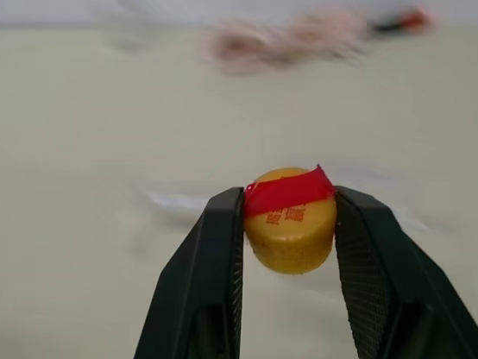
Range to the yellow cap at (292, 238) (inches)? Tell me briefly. From the viewpoint of this photo, the yellow cap at (292, 238) is 3in away.
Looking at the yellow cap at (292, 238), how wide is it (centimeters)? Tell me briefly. Side to side, the width of the yellow cap at (292, 238) is about 2cm.
